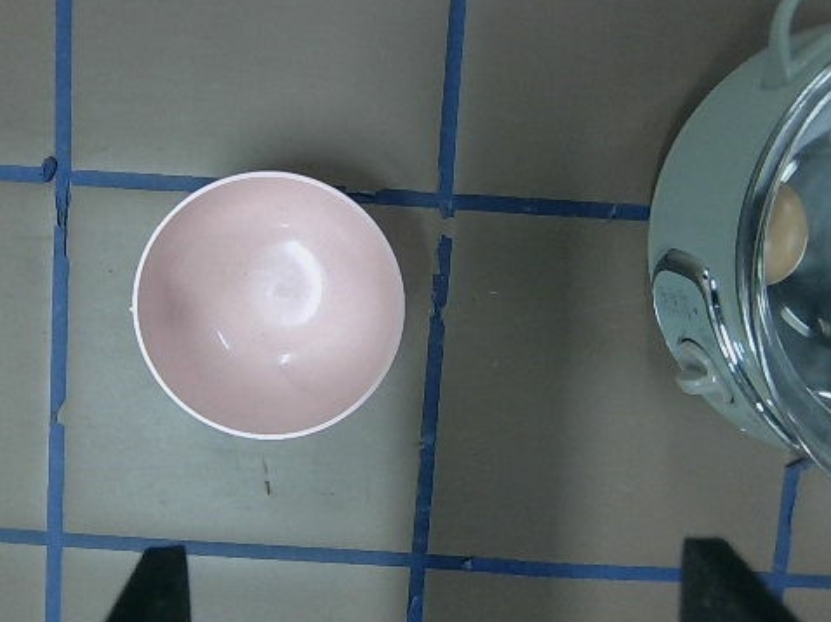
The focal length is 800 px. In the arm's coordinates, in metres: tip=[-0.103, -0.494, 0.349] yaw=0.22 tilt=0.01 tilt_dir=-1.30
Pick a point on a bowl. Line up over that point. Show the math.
Bowl: pixel (266, 308)
Spot straight below the gripper: (388, 313)
Error right in the image ≈ -0.075 m
Error up in the image ≈ -0.002 m
Image right, in the arm's axes = (cos(yaw), sin(yaw)) = (cos(0.22), sin(0.22)) = (0.976, 0.218)
Image up, in the arm's axes = (-sin(yaw), cos(yaw)) = (-0.218, 0.976)
Move = error right * image right + error up * image up = -0.075 * (0.976, 0.218) + (-0.002) * (-0.218, 0.976) = (-0.073, -0.018) m
Goal = tip + move = (-0.103, -0.494) + (-0.073, -0.018) = (-0.176, -0.512) m
Distance to move = sqrt((-0.073)^2 + (-0.018)^2) = 0.075 m
Lined up to begin with (within 0.02 m)? 0.075 >= 0.02, so no
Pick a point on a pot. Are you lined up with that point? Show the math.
Pot: pixel (784, 233)
Spot straight below the gripper: (388, 313)
Error right in the image ≈ 0.212 m
Error up in the image ≈ 0.046 m
Image right, in the arm's axes = (cos(yaw), sin(yaw)) = (cos(0.22), sin(0.22)) = (0.976, 0.218)
Image up, in the arm's axes = (-sin(yaw), cos(yaw)) = (-0.218, 0.976)
Move = error right * image right + error up * image up = 0.212 * (0.976, 0.218) + 0.046 * (-0.218, 0.976) = (0.197, 0.091) m
Goal = tip + move = (-0.103, -0.494) + (0.197, 0.091) = (0.094, -0.403) m
Distance to move = sqrt(0.197^2 + 0.091^2) = 0.217 m
Lined up (within 0.02 m)? 0.217 >= 0.02, so no
